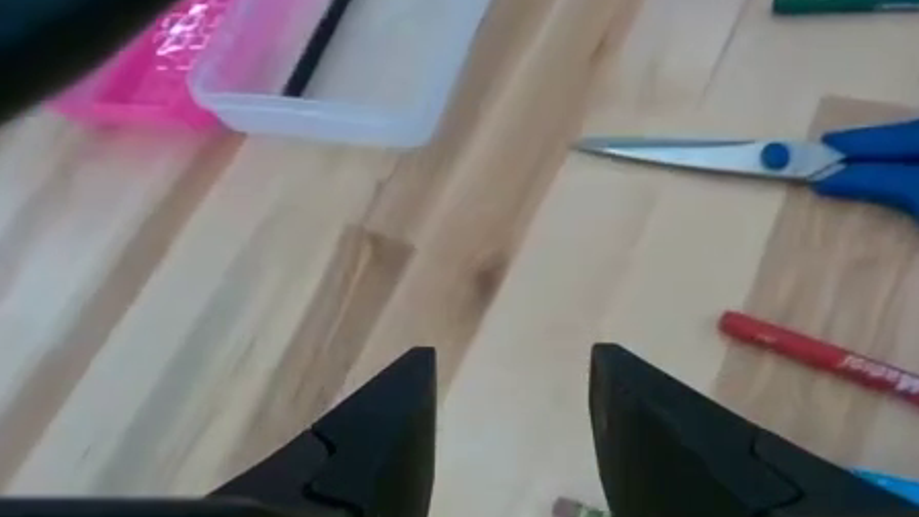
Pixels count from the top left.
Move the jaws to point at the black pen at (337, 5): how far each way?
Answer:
Move 7.7 cm left and 6.4 cm up to align with the black pen at (337, 5).
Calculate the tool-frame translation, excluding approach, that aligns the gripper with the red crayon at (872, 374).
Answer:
In the end effector's frame, pointing the fingers straight at the red crayon at (872, 374) calls for a shift of 12.1 cm right and 4.8 cm down.
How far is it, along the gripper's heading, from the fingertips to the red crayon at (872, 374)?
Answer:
I'd say 8.7 cm.
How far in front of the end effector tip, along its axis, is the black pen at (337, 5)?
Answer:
Roughly 30.0 cm ahead of the tips.
